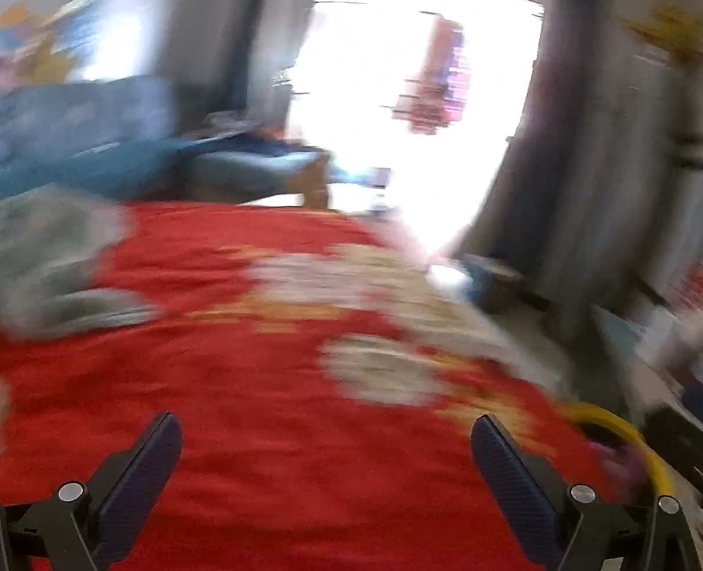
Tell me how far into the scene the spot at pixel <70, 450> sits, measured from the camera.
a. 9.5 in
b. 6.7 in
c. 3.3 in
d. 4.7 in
b
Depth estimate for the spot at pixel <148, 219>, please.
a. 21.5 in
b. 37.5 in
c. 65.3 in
a
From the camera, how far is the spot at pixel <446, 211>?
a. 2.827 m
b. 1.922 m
a
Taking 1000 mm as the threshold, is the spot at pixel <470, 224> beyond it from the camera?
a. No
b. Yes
b
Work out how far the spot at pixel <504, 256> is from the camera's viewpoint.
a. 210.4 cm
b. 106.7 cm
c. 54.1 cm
a
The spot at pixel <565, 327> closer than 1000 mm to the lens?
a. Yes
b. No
b
